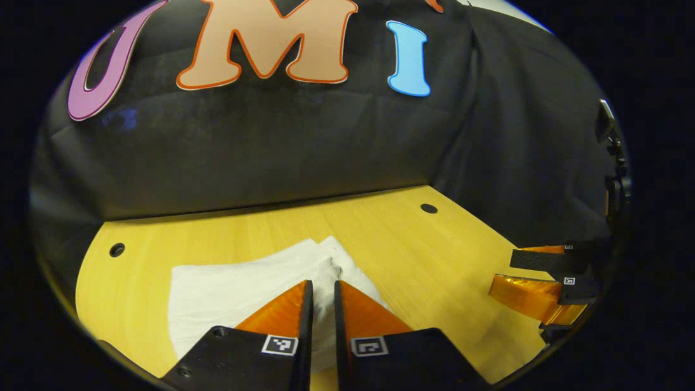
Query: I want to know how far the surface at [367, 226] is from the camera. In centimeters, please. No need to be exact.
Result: about 44 cm
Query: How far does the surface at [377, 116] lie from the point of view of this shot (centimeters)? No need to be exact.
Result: about 45 cm
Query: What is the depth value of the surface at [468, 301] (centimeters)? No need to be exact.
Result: about 25 cm
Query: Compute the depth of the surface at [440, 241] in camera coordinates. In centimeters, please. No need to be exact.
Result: about 41 cm
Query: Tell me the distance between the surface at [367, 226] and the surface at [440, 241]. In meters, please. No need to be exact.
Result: about 0.17 m
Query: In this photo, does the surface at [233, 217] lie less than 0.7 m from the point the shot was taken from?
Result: yep
